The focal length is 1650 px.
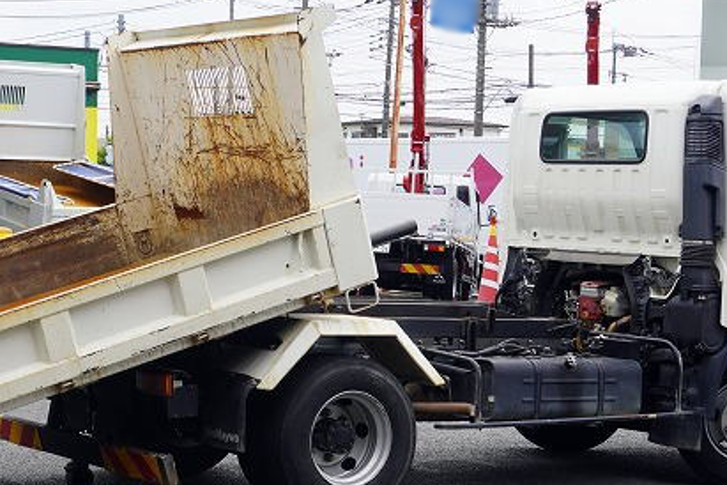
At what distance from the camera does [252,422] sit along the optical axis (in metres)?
8.46

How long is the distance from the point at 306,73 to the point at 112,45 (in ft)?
5.98

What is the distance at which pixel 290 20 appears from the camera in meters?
8.59

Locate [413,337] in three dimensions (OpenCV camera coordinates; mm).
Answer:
(291, 559, 9806)

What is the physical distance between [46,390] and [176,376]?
99 cm

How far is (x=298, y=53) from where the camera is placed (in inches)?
337

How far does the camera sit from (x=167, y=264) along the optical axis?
25.8ft

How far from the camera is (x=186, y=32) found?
30.8ft

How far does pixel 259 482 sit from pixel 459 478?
6.91 ft

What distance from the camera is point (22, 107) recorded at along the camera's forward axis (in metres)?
25.3

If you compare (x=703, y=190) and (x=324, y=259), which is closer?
(x=324, y=259)

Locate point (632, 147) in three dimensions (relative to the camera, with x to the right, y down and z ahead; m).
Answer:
(1.64, -0.58, 10.29)

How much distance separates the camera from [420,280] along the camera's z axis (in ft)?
85.7

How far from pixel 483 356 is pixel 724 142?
1905 millimetres

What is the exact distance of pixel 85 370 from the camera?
7.64 m

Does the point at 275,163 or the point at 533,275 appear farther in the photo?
the point at 533,275

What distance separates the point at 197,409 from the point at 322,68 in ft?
6.14

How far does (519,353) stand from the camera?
10.1 metres

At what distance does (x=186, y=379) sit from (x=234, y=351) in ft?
0.97

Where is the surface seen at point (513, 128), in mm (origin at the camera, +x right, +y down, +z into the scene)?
(988, -753, 11060)
